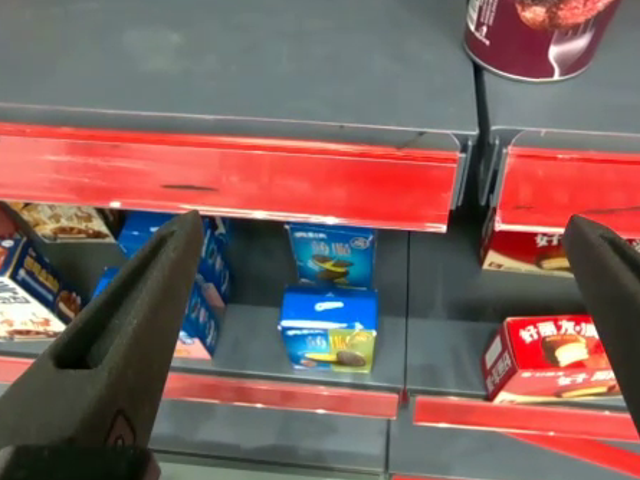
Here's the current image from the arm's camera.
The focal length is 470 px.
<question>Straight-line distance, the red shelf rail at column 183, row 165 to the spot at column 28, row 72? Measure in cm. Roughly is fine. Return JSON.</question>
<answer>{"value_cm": 10}</answer>
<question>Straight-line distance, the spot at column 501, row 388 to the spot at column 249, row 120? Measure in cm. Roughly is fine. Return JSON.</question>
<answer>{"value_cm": 42}</answer>
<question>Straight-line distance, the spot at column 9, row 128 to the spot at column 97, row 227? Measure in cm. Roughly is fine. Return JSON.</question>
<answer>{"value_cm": 49}</answer>
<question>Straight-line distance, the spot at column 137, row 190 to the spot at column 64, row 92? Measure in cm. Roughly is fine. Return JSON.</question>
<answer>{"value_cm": 6}</answer>
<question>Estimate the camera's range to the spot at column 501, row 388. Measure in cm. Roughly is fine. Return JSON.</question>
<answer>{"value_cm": 50}</answer>
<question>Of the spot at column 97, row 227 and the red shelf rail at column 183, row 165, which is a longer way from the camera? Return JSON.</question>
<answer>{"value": "spot at column 97, row 227"}</answer>
